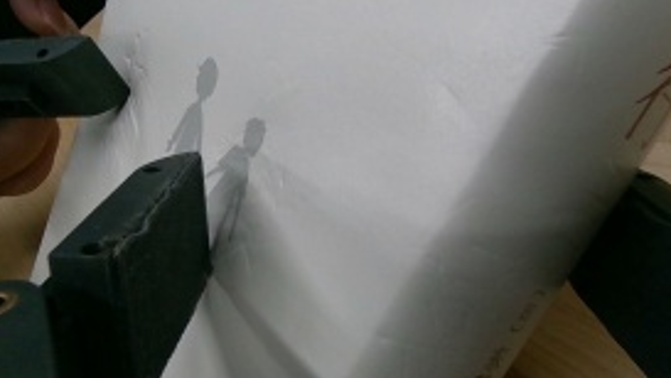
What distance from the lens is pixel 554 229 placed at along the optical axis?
0.068m

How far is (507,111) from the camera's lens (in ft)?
0.197

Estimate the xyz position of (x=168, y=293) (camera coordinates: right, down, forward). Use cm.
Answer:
(-2.3, 1.5, 7.5)

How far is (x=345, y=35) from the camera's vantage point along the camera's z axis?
0.080m

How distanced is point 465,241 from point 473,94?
18 mm

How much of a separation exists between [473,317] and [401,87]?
3.2 centimetres

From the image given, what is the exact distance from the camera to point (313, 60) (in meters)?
0.085

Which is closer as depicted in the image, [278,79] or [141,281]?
[141,281]

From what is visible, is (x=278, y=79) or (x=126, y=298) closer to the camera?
(x=126, y=298)

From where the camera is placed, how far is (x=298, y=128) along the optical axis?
0.282ft

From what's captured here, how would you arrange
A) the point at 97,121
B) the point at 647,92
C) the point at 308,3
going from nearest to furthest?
the point at 647,92, the point at 308,3, the point at 97,121

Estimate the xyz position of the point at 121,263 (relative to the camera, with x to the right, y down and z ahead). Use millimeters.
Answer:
(-25, 9, 63)

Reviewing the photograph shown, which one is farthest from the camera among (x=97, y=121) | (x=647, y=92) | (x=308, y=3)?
(x=97, y=121)

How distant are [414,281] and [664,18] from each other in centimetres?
4.1

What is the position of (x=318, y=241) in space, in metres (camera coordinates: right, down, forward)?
(-0.003, 0.008, 0.080)

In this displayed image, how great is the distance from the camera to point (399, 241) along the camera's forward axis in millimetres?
69

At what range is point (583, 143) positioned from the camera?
6.2 cm

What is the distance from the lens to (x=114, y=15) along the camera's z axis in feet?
0.525

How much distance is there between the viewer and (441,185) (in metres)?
0.065

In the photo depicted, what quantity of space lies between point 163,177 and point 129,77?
0.261 ft

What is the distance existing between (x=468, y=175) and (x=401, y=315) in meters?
0.020
